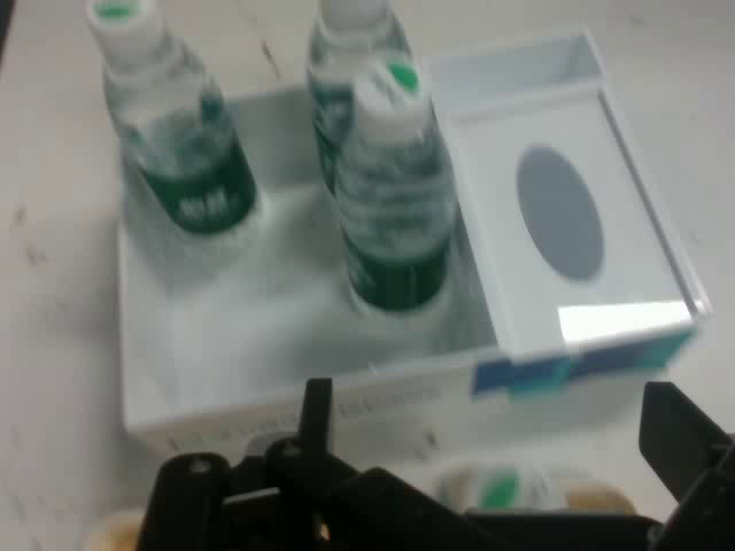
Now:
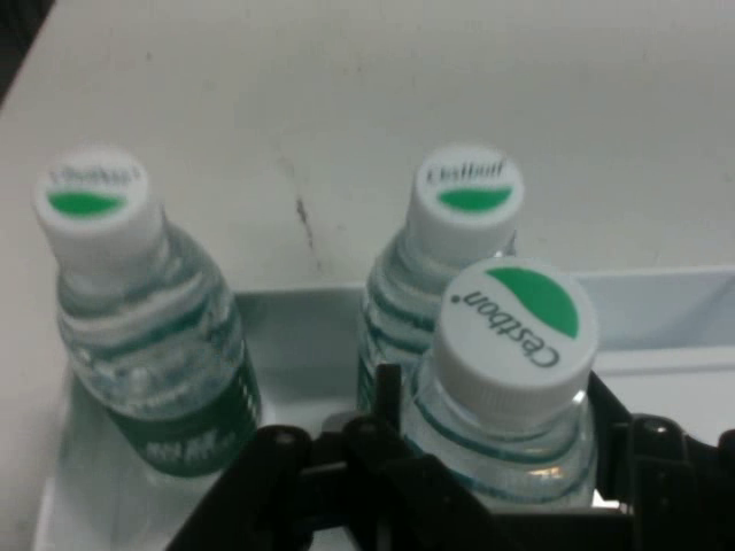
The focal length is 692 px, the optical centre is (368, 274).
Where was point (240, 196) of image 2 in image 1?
[220, 47]
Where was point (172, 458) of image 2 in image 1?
[199, 213]
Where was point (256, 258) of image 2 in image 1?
[239, 92]
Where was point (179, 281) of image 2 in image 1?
[180, 71]
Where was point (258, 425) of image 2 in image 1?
[255, 200]
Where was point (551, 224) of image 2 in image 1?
[469, 37]
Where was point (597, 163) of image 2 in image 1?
out of view
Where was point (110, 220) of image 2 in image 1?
[132, 22]
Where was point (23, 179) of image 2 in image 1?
[49, 55]
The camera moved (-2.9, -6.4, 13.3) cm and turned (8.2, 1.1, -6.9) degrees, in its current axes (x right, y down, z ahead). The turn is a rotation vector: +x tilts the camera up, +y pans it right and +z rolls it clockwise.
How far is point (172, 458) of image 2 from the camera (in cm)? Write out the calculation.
Match in image 1: (199, 213)
Lens distortion: small
Corrected for the turn = (199, 213) rotated by (-8.2, -1.1, 6.9) degrees = (188, 291)
Shift in y = 291 - 458 = -167 px
Pixels from centre = 291 - 274 = 17 px
Depth = (focal length × move down - pixels from centre × move ahead) / shift = (692 × (-6.4) - 17 × 13.3) / (-167) = (-4428.8 - 226.1) / (-167) = -4654.9 / (-167) = 27.9 cm
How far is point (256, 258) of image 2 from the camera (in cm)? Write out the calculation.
Match in image 1: (239, 92)
Lens distortion: small
Corrected for the turn = (239, 92) rotated by (-8.2, -1.1, 6.9) degrees = (245, 180)
Shift in y = 180 - 258 = -78 px
Pixels from centre = 180 - 274 = -94 px
Depth = (focal length × move down - pixels from centre × move ahead) / shift = (692 × (-6.4) - (-94) × 13.3) / (-78) = (-4428.8 - (-1250.2)) / (-78) = -3178.6 / (-78) = 40.8 cm
